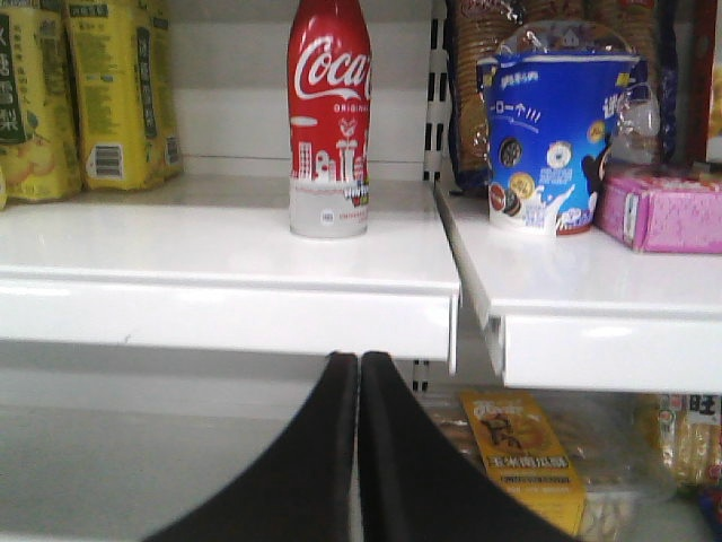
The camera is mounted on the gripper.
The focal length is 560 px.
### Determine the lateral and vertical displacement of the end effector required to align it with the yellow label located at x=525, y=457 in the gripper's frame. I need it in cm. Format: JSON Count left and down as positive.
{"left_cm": -14.1, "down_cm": 25.5}

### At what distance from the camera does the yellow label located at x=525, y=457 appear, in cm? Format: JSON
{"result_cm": 46.5}

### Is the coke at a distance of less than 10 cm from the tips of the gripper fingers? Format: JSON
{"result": false}

